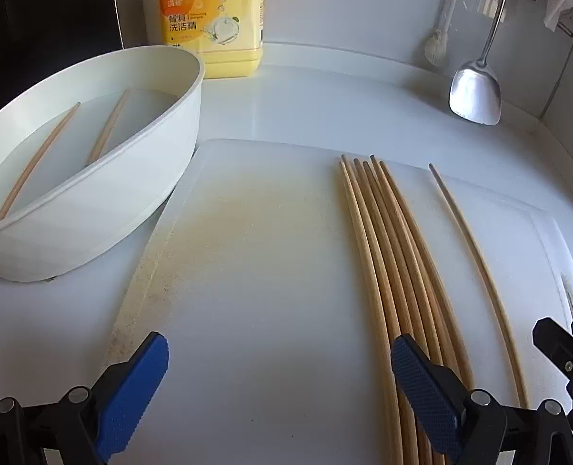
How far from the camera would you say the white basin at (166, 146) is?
roughly 167 mm

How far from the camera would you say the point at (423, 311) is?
roughly 151 mm

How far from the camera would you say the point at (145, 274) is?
roughly 162 mm

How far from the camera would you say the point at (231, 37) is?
roughly 318 mm

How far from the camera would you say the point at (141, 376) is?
roughly 79 mm

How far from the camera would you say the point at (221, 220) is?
roughly 191 mm

